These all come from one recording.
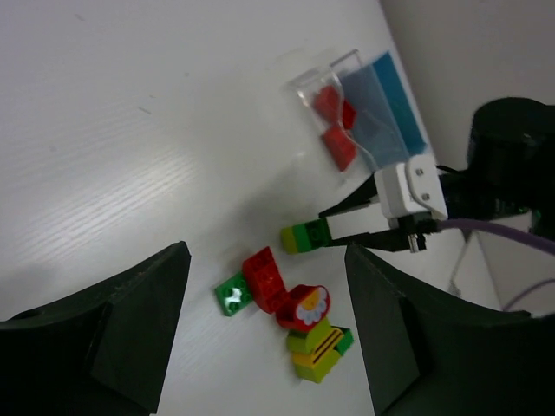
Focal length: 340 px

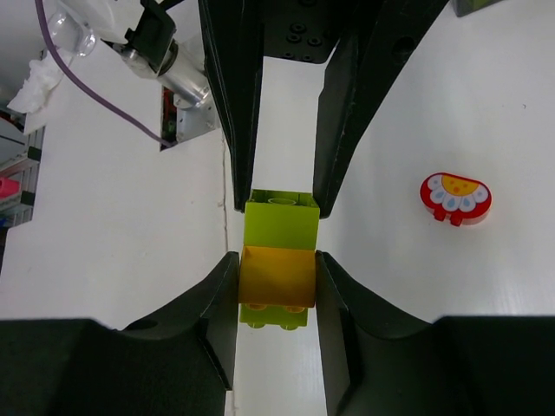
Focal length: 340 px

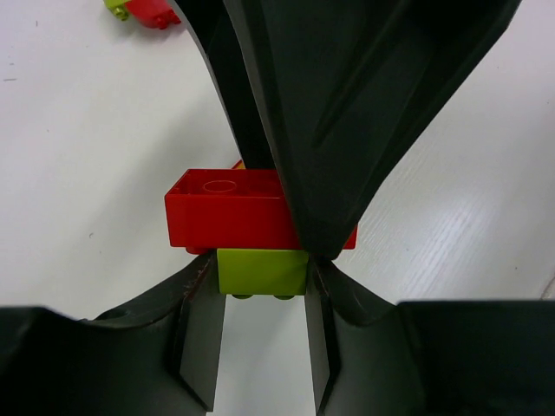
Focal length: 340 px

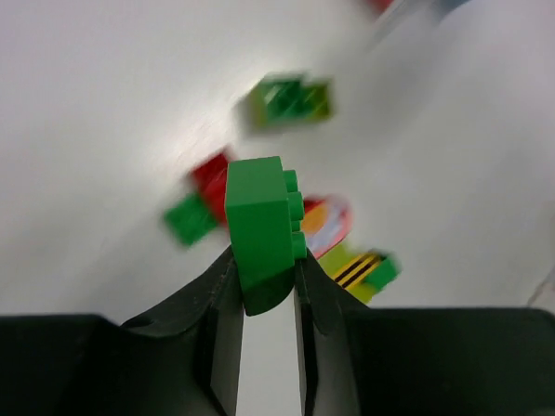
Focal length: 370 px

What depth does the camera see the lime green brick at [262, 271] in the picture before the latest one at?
I'd say 11.9 centimeters.
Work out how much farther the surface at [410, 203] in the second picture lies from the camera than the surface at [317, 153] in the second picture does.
Around 21.0 centimeters deeper.
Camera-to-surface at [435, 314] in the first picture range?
6.8 centimeters, roughly.
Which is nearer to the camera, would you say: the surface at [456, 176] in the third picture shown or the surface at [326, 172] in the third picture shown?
The surface at [326, 172] in the third picture shown is the nearer one.
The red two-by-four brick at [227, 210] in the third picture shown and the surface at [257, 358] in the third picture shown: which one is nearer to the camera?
The red two-by-four brick at [227, 210] in the third picture shown is nearer.
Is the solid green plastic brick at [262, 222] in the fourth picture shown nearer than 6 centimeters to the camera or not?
no
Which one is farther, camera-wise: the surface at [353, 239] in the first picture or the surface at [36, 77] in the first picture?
Looks like the surface at [353, 239] in the first picture.
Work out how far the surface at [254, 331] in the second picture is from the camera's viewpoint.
It's roughly 42.4 centimeters from the lens.
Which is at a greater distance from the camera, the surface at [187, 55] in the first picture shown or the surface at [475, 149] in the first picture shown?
The surface at [187, 55] in the first picture shown is more distant.
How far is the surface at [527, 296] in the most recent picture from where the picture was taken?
Close to 41.8 centimeters.
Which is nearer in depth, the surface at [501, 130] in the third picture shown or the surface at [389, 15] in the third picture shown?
It looks like the surface at [389, 15] in the third picture shown is nearer.
